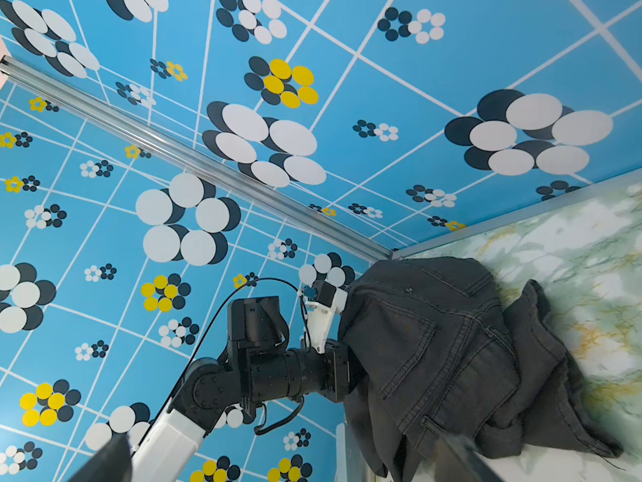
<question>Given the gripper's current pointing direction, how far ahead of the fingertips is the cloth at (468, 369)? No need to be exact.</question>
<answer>Roughly 26 centimetres ahead of the tips.</answer>
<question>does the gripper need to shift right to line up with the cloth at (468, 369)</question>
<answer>yes</answer>
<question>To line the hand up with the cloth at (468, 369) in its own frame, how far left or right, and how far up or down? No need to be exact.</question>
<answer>The gripper should go 24 centimetres right and 23 centimetres down.</answer>
